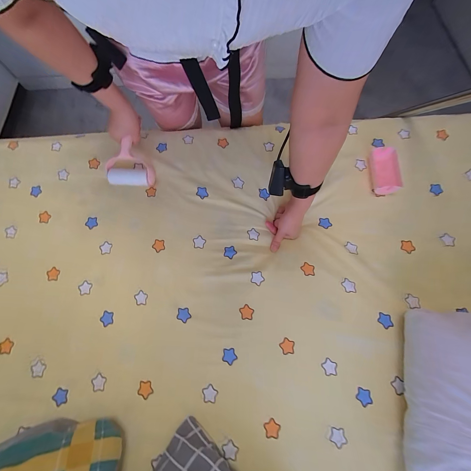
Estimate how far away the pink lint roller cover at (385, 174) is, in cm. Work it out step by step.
Opposite edges: (380, 146), (388, 194)
True span ≈ 11.7 cm
Span in the image = √((388 - 380)² + (194 - 146)²) = 49 px
Focal length ≈ 240 px
Depth = focal length × true span / span in the image = 240 × 11.7 / 49 = 57.3 cm
